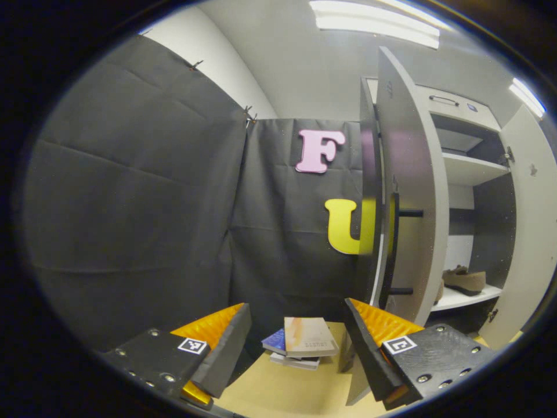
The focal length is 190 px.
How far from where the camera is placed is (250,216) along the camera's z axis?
43.65 inches

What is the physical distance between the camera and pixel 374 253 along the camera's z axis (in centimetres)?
39.2

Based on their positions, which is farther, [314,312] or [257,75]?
[257,75]

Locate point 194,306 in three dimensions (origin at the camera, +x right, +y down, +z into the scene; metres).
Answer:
(-0.442, 0.555, 0.755)

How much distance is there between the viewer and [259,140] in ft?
4.054

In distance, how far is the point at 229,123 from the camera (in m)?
1.094

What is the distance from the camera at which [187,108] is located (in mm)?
744

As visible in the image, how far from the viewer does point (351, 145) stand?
3.708 ft

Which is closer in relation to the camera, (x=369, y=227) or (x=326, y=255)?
(x=369, y=227)

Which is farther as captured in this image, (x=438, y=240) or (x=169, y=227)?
(x=169, y=227)

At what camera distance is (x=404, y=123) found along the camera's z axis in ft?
0.722

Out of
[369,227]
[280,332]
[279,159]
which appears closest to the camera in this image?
[369,227]

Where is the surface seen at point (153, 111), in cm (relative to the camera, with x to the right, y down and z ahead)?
(-55.8, -47.9, 56.4)

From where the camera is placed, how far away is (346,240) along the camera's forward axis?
3.300 ft

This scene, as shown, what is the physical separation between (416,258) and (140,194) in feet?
2.726

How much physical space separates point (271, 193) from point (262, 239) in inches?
12.75

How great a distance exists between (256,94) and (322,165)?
1.872 meters

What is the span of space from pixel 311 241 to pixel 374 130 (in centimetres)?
77.8

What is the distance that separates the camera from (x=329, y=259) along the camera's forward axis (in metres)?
1.006

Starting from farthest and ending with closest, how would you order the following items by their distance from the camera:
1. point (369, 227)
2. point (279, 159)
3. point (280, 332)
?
point (279, 159) > point (280, 332) > point (369, 227)

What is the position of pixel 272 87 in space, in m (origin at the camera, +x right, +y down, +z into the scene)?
(-0.135, -2.073, 2.232)

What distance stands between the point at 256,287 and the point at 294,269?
26.1cm

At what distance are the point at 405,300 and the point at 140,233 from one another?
817 mm
